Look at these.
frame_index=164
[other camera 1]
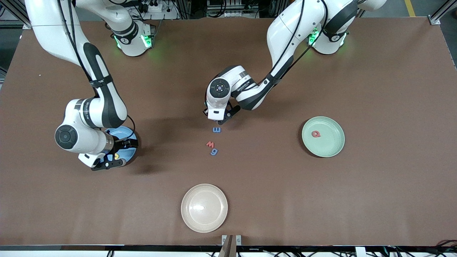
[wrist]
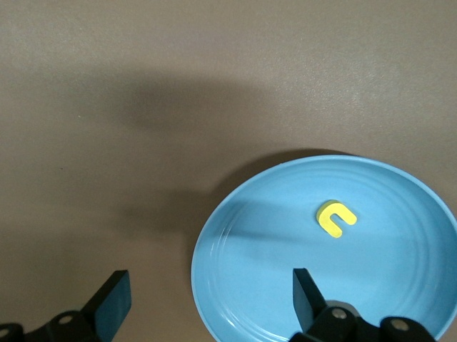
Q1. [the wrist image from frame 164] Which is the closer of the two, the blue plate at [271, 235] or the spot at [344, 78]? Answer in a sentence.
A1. The blue plate at [271, 235] and the spot at [344, 78] differ in depth, and the closer of them is the spot at [344, 78].

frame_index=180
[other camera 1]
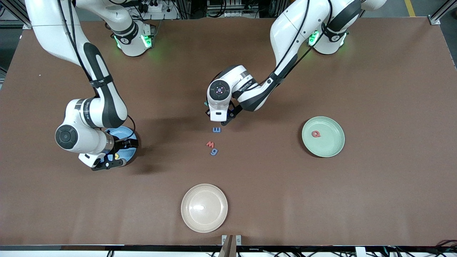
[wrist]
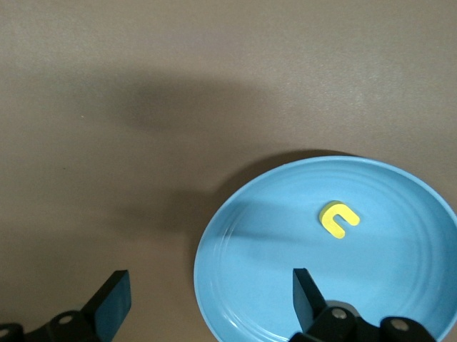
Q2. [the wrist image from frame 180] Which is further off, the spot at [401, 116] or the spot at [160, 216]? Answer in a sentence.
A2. Of the pair the spot at [401, 116] and the spot at [160, 216], the one farther out is the spot at [160, 216].

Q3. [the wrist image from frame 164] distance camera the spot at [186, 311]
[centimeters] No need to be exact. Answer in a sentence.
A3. The distance from the camera to the spot at [186, 311] is 25 centimetres.

